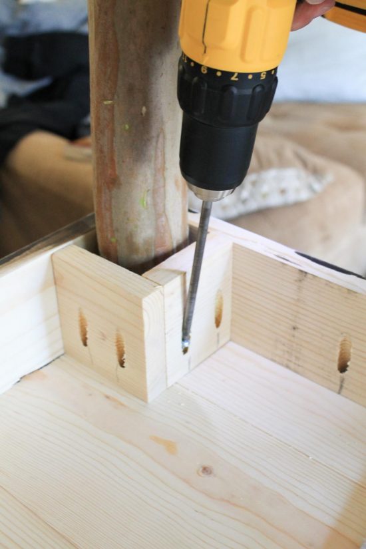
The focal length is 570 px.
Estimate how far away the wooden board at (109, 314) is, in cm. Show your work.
Endpoints: (55, 252), (154, 398)
Actual size ≈ 17.0 cm
Apparent size = sqrt((154 - 55)^2 + (398 - 252)^2) = 176 px
Distance = focal length * actual size / apparent size = 570 * 17.0 / 176 = 55.1 cm
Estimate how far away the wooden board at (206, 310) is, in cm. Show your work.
Endpoints: (223, 235), (168, 386)
Actual size ≈ 16.3 cm
Apparent size = sqrt((223 - 168)^2 + (386 - 235)^2) = 161 px
Distance = focal length * actual size / apparent size = 570 * 16.3 / 161 = 57.7 cm
